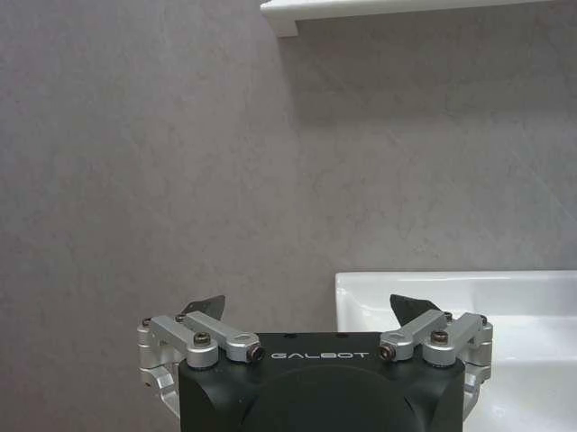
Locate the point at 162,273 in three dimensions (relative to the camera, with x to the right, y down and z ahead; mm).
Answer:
(-227, 95, 633)

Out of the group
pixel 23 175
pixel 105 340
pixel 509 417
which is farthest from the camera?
pixel 105 340

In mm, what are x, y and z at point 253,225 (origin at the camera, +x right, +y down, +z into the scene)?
(-60, 9, 588)

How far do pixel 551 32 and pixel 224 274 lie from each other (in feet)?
1.946

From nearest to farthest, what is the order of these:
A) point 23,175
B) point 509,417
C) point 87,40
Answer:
1. point 509,417
2. point 87,40
3. point 23,175

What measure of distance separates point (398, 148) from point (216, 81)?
287 millimetres

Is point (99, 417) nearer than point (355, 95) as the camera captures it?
No

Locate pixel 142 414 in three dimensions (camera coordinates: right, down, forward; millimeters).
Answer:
(-310, 412, 742)

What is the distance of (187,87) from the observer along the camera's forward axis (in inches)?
20.93

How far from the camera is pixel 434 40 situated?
47.8cm

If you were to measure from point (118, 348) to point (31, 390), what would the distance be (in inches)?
9.67

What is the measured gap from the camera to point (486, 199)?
0.537 meters

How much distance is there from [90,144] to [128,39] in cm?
17.7

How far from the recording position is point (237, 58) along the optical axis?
0.512 meters

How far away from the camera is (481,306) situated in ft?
1.801

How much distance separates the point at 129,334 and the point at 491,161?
69.9 cm

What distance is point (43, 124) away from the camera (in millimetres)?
572

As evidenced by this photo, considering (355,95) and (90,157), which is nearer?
(355,95)

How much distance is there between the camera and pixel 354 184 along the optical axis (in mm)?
549

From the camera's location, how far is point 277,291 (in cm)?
62.1

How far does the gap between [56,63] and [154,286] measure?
0.393m

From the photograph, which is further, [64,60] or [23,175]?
[23,175]

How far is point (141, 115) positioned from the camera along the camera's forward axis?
552 millimetres
